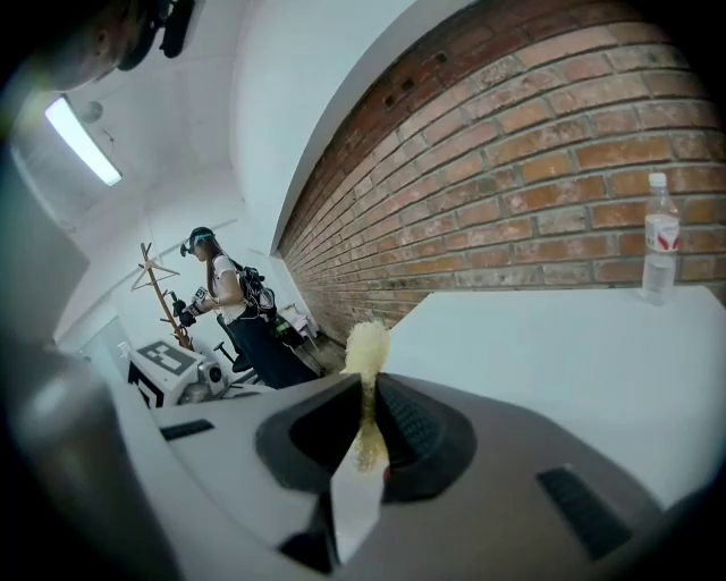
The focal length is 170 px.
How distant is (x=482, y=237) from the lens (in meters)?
0.388

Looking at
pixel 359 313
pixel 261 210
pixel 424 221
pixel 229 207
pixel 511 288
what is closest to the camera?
pixel 511 288

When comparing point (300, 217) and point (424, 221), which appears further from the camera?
point (300, 217)

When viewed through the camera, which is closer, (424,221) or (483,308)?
(483,308)

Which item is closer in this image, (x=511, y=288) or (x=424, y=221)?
(x=511, y=288)

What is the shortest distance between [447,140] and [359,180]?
372 mm

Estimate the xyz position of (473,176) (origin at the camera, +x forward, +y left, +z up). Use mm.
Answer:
(331, -253, 274)

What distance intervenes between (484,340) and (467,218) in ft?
1.008

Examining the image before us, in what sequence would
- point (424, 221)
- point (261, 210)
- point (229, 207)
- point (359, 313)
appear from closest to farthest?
point (424, 221) → point (359, 313) → point (261, 210) → point (229, 207)

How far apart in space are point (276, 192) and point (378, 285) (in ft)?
2.868

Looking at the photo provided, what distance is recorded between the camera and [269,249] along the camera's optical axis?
1.929 meters

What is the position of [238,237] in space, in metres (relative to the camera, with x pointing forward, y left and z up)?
(2.086, 1.881, 0.762)

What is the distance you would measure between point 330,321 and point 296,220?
1.086m

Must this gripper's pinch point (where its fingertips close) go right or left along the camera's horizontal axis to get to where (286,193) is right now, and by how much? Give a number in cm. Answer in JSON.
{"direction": "left", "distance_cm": 44.5}

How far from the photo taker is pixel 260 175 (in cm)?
102.7

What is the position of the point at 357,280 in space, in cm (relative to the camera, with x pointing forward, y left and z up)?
(98.8, 6.1, 5.4)

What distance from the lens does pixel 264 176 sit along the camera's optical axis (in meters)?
0.959

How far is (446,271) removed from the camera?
0.522 m

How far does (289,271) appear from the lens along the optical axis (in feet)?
7.557

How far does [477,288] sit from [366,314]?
729 millimetres

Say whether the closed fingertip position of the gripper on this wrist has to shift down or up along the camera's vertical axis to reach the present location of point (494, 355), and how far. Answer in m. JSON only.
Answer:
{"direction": "down", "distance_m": 0.062}

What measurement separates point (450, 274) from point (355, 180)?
20.06 inches

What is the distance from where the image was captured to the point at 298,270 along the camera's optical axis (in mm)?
1870

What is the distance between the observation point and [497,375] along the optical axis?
0.702 feet

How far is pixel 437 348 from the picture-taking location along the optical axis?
0.335 metres

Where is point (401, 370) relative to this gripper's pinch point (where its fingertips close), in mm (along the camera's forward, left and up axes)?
(216, -72, -108)

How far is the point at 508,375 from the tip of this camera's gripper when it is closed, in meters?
0.253
